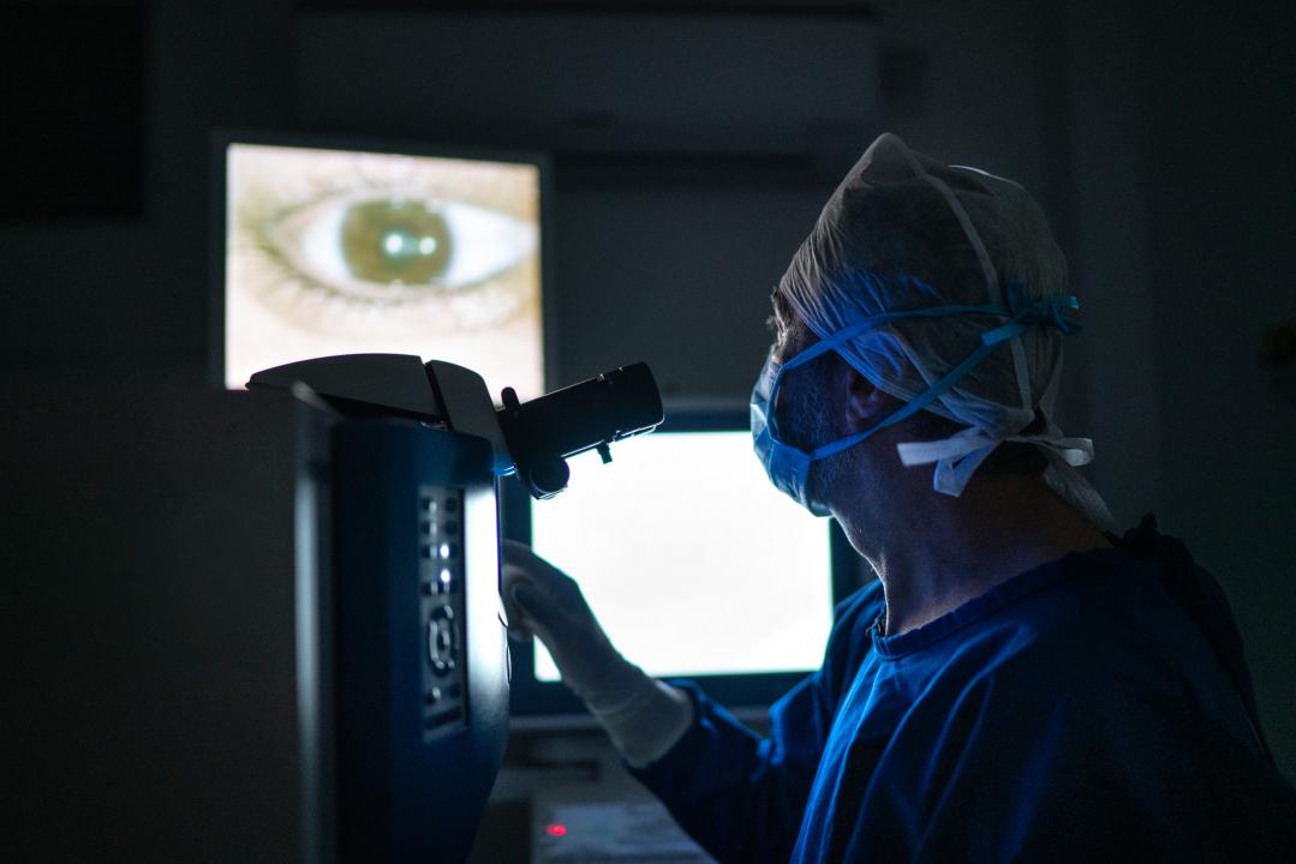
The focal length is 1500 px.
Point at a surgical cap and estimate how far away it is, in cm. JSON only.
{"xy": [942, 265], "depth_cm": 108.0}
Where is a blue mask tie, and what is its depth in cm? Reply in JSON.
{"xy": [769, 379], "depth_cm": 118.5}
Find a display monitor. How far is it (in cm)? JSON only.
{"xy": [690, 567], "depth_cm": 156.3}
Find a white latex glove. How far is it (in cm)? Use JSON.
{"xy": [591, 659], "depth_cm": 127.4}
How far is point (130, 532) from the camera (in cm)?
74.5
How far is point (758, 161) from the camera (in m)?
1.838
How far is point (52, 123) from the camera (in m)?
1.779
